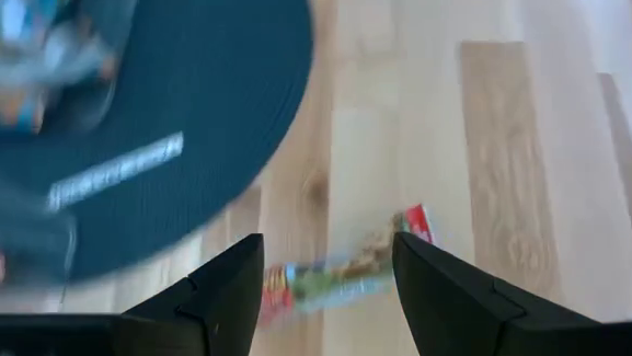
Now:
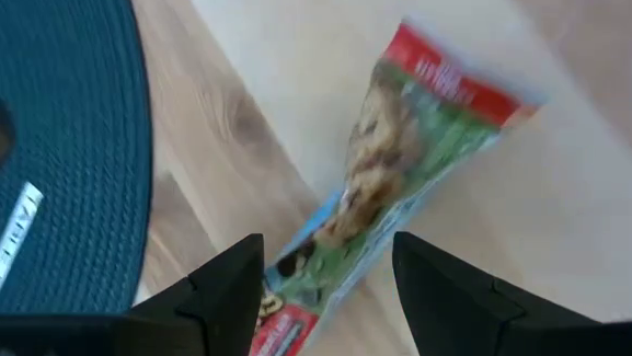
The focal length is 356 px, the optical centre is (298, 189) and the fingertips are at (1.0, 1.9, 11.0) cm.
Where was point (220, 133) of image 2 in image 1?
[302, 188]
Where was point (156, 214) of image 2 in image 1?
[238, 203]
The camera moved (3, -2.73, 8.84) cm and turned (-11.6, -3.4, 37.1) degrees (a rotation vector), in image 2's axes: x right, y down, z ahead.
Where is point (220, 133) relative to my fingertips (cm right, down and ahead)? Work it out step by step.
Same point in image 1: (302, 188)
Lens distortion: small
Without the rotation = (302, 188) rotated by (11.6, 3.4, -37.1) degrees = (298, 111)
Shift in x = 298 − 220 = 78 px
Pixels from centre = 298 − 298 = 0 px
Depth = (focal length × move right − pixels from centre × move ahead) ÷ shift = (356 × 3 − 0 × 8.84) ÷ 78 = (1068 − 0) ÷ 78 = 1068 ÷ 78 = 13.7 cm
Right of the camera = (x − centre x) × depth ÷ focal length = (220 − 298) × 13.7 ÷ 356 = -3.0 cm
Down from the camera = (y − centre y) × depth ÷ focal length = (133 − 189) × 13.7 ÷ 356 = -2.2 cm
From the fingertips = (right, down, depth) − fingertips = (-3.0, -2.2, 13.7) − (1.0, 1.9, 11.0) = (-4.0, -4.1, 2.7) cm
Between the fingers? no
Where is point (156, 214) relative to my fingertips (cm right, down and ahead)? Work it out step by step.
Same point in image 1: (238, 203)
Lens distortion: small
Without the rotation = (238, 203) rotated by (11.6, 3.4, -37.1) degrees = (256, 162)
Shift in x = 256 − 156 = 100 px
Pixels from centre = 256 − 298 = -42 px
Depth = (focal length × move right − pixels from centre × move ahead) ÷ shift = (356 × 3 − (-42) × 8.84) ÷ 100 = (1068 − (-371.28)) ÷ 100 = 1439.28 ÷ 100 = 14.4 cm
Right of the camera = (x − centre x) × depth ÷ focal length = (156 − 298) × 14.4 ÷ 356 = -5.7 cm
Down from the camera = (y − centre y) × depth ÷ focal length = (214 − 189) × 14.4 ÷ 356 = 1.0 cm
From the fingertips = (right, down, depth) − fingertips = (-5.7, 1.0, 14.4) − (1.0, 1.9, 11.0) = (-6.7, -0.9, 3.4) cm
Between the fingers? no
